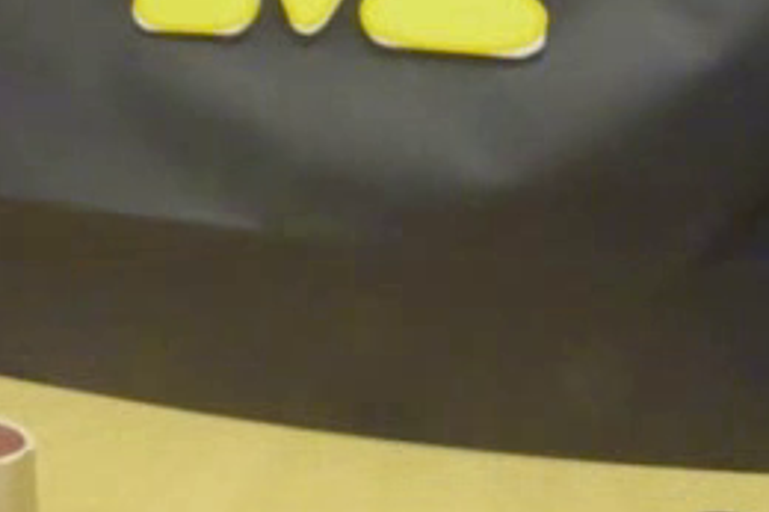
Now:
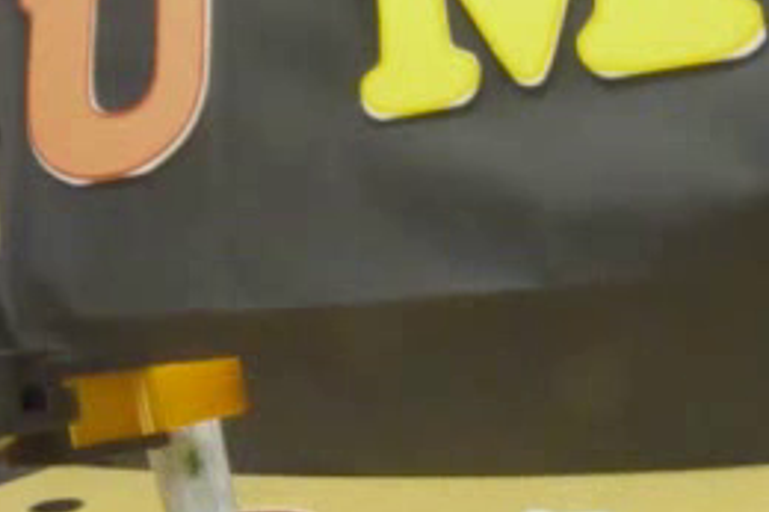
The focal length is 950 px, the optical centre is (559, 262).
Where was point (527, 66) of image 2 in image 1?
[306, 14]
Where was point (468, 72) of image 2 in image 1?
[246, 5]
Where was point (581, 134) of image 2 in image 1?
[338, 92]
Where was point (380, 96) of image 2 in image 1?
[152, 7]
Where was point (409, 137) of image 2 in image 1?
[170, 55]
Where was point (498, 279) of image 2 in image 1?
[214, 219]
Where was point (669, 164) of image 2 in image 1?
[415, 141]
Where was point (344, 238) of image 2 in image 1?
[73, 147]
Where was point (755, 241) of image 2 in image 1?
[472, 233]
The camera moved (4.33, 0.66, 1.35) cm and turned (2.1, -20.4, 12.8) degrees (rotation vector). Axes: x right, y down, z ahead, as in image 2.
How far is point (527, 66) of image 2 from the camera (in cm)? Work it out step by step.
Match in image 1: (306, 14)
Lens distortion: too large to triangulate
Depth by eye ≈ 76.9 cm
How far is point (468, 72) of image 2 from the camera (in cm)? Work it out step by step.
Match in image 1: (246, 5)
Lens distortion: too large to triangulate
Depth by eye ≈ 79.0 cm
